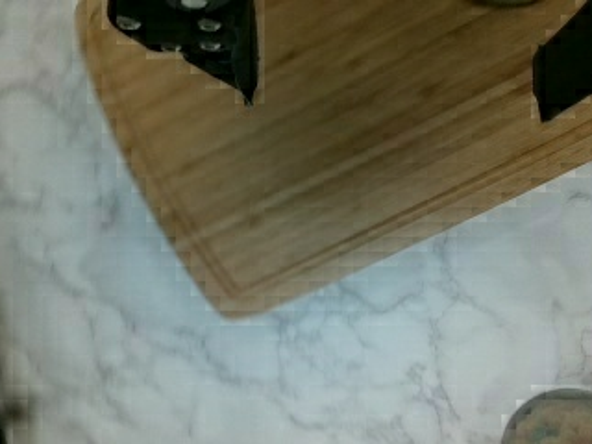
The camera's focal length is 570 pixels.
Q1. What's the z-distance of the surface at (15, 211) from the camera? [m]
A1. 0.461 metres.

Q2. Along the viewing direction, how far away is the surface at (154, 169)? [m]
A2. 0.429 metres.

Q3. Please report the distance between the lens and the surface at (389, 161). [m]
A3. 0.408 metres.

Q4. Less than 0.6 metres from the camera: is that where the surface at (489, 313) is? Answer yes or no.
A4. Yes.

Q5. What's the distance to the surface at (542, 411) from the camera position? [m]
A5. 0.380 metres.

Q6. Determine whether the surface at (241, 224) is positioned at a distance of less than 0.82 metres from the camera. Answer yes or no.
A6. Yes.

